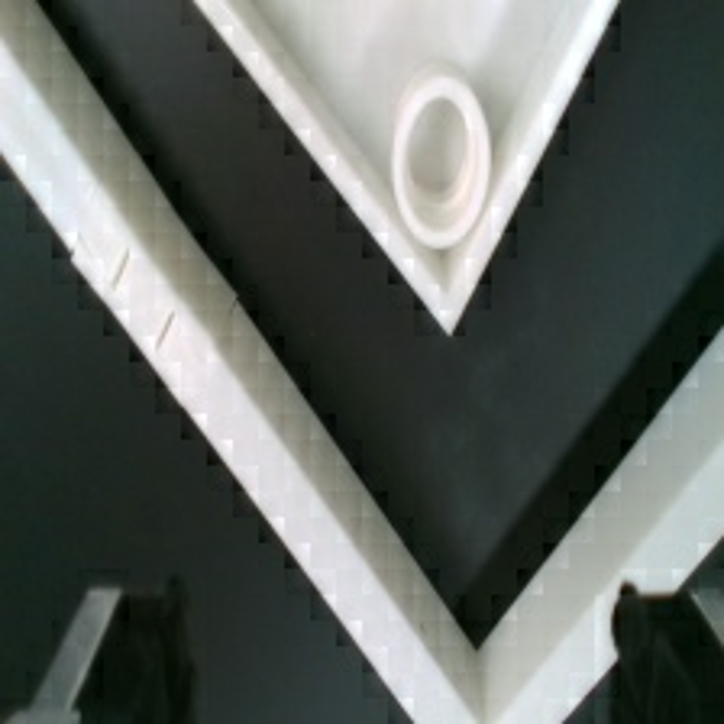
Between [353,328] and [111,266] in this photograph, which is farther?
[353,328]

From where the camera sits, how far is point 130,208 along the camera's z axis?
191 mm

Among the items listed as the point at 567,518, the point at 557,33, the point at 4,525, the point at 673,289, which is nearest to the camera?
the point at 557,33

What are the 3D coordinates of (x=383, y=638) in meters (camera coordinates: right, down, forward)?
(0.007, 0.068, 0.220)

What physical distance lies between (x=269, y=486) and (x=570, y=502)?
13.2 centimetres

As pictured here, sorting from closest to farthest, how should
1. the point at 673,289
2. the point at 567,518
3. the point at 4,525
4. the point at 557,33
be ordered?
the point at 557,33 < the point at 673,289 < the point at 567,518 < the point at 4,525

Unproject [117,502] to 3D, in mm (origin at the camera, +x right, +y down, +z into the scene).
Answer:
(-120, 40, 246)

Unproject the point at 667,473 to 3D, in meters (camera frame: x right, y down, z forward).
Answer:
(0.118, 0.026, 0.202)

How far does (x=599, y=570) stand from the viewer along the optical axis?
0.209 metres

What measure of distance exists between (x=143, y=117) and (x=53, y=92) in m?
0.031

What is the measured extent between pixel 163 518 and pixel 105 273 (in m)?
0.084

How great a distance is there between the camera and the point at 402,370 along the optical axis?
0.722ft

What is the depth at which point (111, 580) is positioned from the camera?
0.257 metres

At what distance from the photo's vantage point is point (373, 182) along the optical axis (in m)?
0.185

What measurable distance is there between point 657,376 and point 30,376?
0.275m

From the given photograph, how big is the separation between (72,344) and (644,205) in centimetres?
24.2

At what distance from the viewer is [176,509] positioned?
245 mm

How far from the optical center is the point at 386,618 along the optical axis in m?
0.218

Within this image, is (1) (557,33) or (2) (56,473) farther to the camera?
(2) (56,473)

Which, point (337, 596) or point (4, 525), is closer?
point (337, 596)

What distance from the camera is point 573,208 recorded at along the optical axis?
0.200 metres

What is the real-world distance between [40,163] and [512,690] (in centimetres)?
22.2

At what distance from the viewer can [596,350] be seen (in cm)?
21.2
